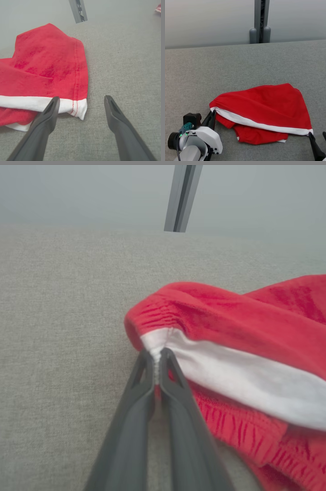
Operator: distance camera the spot at (23,343)
Tell me briefly.
Robot: Somewhere near 0.158m.
Operator: Where along the depth axis is the spot at (238,313), counting from the camera? Tell me briefly.
Robot: 0.150m or so.
Operator: The spot at (12,313) closer than the spot at (21,211)?
Robot: yes
Operator: What is the depth value of the spot at (149,184)? Tell me briefly.
Robot: Looks like 0.526m.
Operator: Say the depth of the spot at (23,316). Tell me briefly.
Robot: Depth: 0.175m.
